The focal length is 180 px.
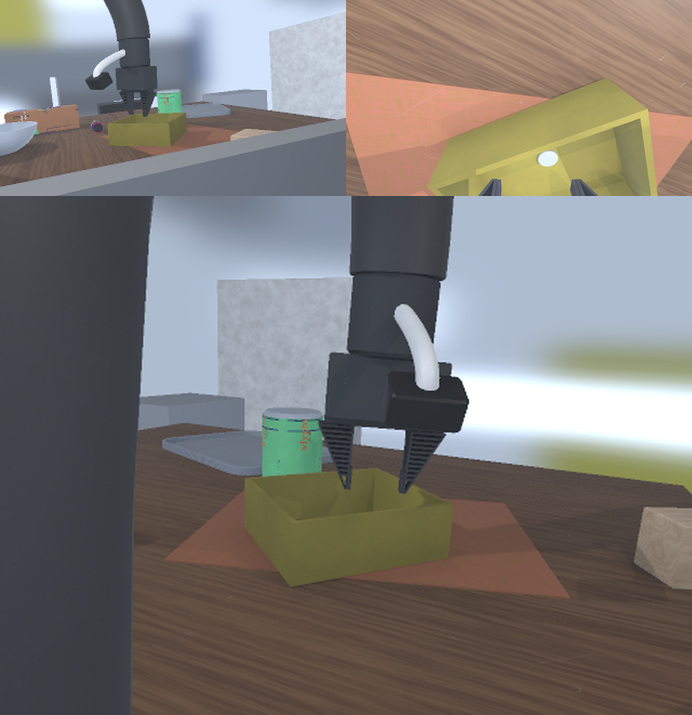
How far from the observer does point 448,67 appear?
147mm

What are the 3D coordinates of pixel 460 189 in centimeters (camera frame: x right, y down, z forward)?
(-5.1, 7.8, 15.5)

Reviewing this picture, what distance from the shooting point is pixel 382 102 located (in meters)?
0.156

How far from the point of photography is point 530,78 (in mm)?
154

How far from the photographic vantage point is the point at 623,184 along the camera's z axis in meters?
0.207

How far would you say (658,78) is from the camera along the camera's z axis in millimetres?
159

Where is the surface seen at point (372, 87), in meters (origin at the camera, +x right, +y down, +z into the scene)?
(-0.121, -0.009, 0.150)

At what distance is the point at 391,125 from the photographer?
0.548ft

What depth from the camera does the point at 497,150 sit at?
0.432 ft

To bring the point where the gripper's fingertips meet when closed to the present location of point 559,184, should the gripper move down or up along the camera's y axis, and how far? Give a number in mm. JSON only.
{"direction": "down", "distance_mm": 47}

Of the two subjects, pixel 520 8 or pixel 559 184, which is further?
pixel 559 184

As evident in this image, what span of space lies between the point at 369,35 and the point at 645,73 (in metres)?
0.221

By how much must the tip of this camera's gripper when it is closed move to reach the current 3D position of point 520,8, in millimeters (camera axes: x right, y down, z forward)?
(-9, -116, 21)

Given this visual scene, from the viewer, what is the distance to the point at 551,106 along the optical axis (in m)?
0.152

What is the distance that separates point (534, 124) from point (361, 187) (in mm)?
216

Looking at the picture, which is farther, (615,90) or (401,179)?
(401,179)

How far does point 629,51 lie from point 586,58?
3.5 cm

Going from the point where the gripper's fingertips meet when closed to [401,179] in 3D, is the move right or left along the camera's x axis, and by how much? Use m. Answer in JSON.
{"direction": "left", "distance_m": 0.140}

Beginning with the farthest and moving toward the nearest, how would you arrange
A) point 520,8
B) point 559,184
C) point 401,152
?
point 559,184 > point 401,152 > point 520,8

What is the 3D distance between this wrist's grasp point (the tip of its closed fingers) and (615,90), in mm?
88

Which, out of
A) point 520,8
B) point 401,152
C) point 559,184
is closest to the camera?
point 520,8

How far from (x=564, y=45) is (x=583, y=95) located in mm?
43

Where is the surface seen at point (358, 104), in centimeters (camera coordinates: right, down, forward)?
(-13.9, 0.5, 15.6)

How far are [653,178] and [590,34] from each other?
118mm

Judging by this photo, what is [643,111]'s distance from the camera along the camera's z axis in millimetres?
109

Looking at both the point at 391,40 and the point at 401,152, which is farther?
the point at 401,152

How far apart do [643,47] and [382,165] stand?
0.887 feet
